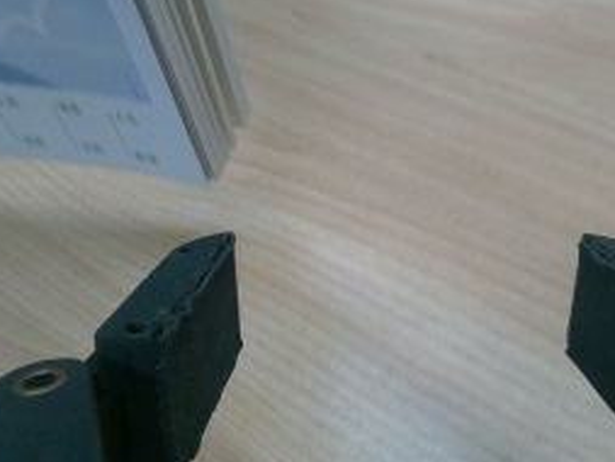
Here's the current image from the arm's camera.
Depth reading at point (181, 275)? Tell me briefly.

Maybe 8.7 centimeters.

Need to know the nearer one: point (492, 166) or point (343, 81). Tell me briefly.

Point (492, 166) is closest.

Along the viewing direction, how far away is point (608, 414)? Tell me briefly.

The depth is 13.8 centimeters.

How far do you reckon point (181, 275) is from point (365, 375)? Tell me briefly.

The distance is about 8.9 centimeters.

What distance separates point (482, 448) from the camera? Tell me briefly.

Looks like 13.9 centimeters.

Report the depth value at point (582, 324). Tell me briefly.

Point (582, 324) sits about 9.3 centimeters away.

Looking at this photo, what's the depth of point (365, 375)? Tell me briefly.

About 15.8 centimeters from the camera.

